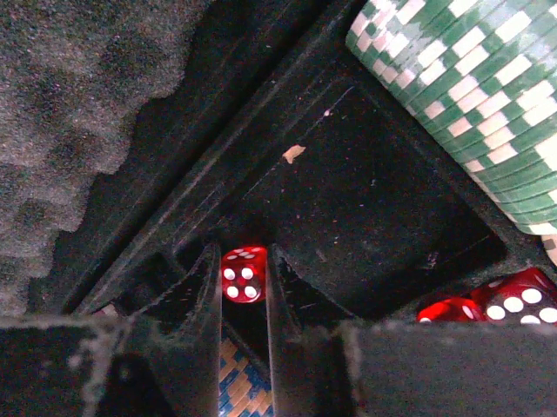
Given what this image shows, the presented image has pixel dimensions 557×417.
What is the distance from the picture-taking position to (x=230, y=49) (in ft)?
0.34

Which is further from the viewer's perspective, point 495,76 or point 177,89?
point 177,89

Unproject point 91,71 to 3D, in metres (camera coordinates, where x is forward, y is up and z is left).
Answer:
(0.092, 0.035, 0.048)

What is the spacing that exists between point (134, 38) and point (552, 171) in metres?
0.10

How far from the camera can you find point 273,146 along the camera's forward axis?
0.431 ft

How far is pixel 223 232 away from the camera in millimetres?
158

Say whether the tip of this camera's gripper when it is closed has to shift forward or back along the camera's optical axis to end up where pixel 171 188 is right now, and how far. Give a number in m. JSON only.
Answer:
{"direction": "back", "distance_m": 0.022}

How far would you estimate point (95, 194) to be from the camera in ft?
0.44

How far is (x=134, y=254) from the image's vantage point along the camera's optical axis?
0.14m

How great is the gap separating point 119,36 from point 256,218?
84 mm

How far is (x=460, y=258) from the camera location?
12.5 centimetres

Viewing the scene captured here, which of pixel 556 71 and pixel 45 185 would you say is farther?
pixel 45 185

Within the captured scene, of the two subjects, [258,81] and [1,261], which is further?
[1,261]

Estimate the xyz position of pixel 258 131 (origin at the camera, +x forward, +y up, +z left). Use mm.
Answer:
(113, 23, 6)

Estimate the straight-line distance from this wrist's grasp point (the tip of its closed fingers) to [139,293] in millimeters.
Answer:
58

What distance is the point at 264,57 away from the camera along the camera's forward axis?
0.10 meters

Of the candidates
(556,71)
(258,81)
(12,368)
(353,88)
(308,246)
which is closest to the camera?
(12,368)

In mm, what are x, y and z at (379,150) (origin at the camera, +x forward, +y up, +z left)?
(130, 20, -34)

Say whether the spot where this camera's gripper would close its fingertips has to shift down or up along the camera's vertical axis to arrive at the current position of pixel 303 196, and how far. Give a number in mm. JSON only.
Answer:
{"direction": "up", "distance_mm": 22}

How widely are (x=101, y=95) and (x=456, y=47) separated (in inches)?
3.47

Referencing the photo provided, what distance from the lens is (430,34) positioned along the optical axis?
8.2cm

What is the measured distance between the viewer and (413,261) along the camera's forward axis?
135mm

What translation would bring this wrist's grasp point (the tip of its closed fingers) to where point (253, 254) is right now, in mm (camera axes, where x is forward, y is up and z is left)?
(-3, 0, -4)

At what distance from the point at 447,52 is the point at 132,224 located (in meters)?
0.11

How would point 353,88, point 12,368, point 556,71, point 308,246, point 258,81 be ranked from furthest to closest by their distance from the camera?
point 308,246 → point 353,88 → point 258,81 → point 556,71 → point 12,368

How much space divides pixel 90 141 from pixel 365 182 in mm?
93

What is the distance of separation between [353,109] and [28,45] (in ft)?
0.31
